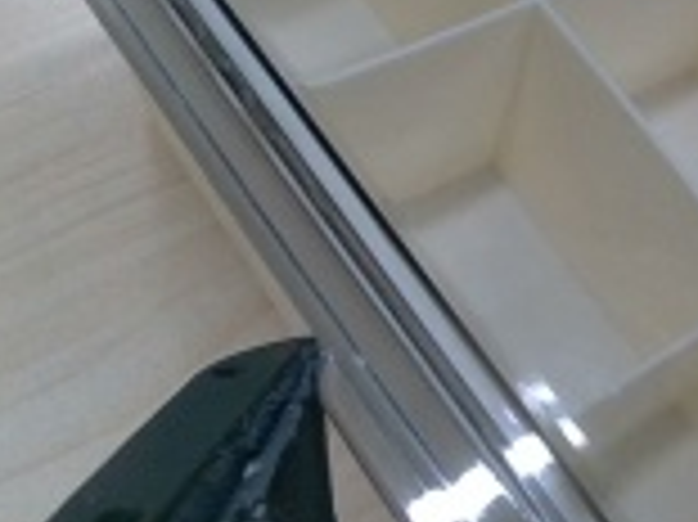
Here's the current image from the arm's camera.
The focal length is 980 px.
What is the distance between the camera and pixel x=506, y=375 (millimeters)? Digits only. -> 97
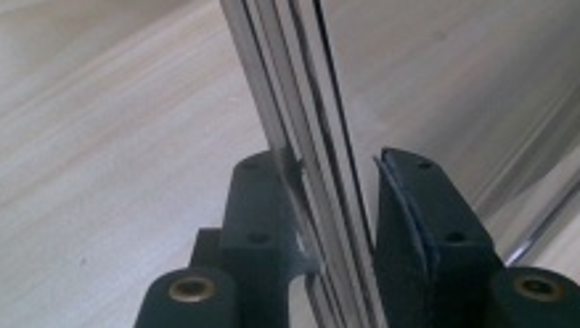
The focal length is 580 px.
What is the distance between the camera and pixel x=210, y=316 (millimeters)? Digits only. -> 66
